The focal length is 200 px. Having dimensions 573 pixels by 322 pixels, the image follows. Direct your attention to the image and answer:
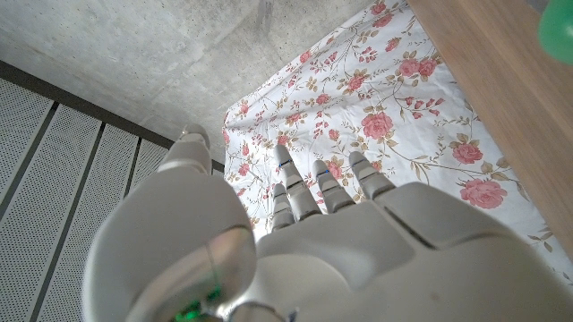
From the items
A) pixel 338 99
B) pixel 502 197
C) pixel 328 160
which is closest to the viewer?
pixel 502 197

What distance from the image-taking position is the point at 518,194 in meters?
0.381

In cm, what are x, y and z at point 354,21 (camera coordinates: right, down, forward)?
(28.8, -52.5, 78.6)

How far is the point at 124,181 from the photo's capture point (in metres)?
1.177

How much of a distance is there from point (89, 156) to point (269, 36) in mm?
1115

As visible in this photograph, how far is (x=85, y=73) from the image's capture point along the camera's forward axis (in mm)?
1005

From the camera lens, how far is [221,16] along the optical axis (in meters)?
0.850

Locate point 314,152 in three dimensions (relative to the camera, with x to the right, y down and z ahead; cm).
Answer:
(11.0, -4.1, 67.0)

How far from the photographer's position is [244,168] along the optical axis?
870 millimetres

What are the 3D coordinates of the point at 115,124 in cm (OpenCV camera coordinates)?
(-103.0, -23.3, 123.0)

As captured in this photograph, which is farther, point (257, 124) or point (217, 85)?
point (217, 85)

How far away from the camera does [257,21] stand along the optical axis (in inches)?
34.48

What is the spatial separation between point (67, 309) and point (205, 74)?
3.799 feet

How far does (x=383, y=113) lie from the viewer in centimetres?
59.0

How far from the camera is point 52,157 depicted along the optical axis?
96.5 cm

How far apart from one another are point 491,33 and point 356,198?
390mm

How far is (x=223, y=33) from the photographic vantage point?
904mm

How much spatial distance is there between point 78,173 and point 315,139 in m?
1.215

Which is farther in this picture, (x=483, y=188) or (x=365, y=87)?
(x=365, y=87)

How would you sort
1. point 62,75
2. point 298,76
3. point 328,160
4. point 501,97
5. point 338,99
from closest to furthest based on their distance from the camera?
point 501,97 → point 328,160 → point 338,99 → point 298,76 → point 62,75

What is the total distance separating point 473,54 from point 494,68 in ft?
0.210

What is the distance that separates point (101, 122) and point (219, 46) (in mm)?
851

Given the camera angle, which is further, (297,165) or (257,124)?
(257,124)
